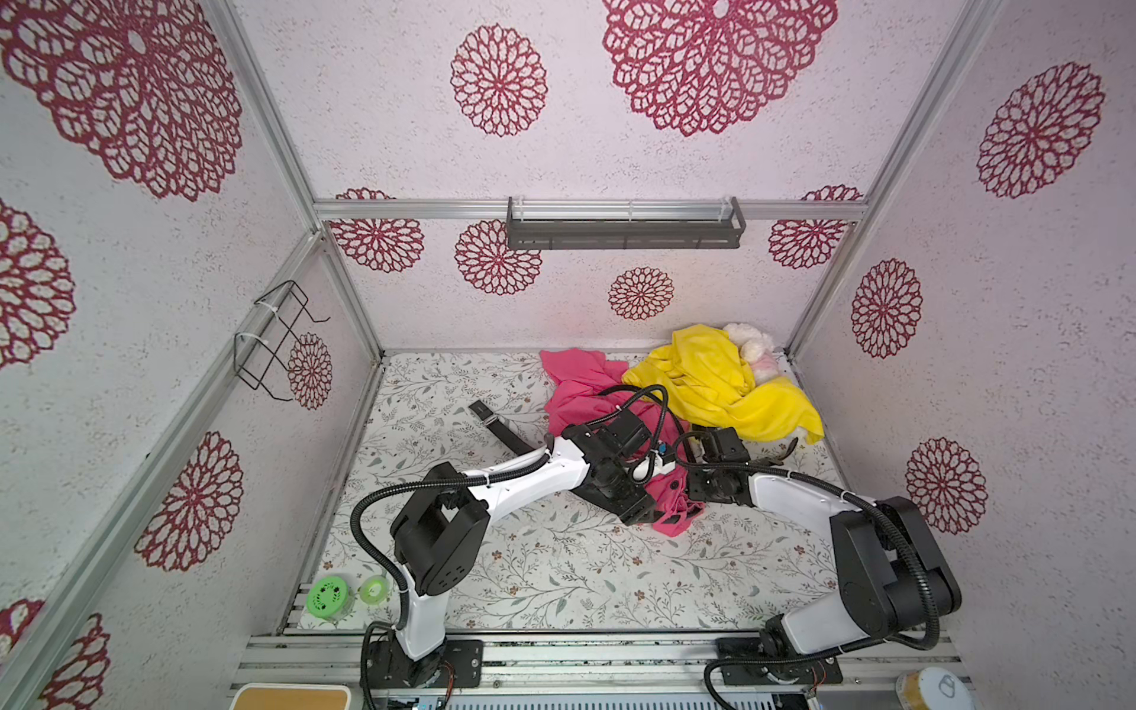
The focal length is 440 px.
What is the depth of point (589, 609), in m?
0.81
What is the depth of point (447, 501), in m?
0.53
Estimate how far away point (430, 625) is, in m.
0.60
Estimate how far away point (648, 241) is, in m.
0.91
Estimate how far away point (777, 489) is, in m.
0.61
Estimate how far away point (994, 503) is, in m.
0.70
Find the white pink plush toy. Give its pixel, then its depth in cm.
(767, 362), 106.9 cm
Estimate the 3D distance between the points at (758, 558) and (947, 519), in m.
0.33
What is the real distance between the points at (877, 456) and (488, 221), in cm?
99.4
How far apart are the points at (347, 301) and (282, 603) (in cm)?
68.9
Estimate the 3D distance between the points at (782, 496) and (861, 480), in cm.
56.3
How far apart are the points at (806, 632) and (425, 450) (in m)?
0.81
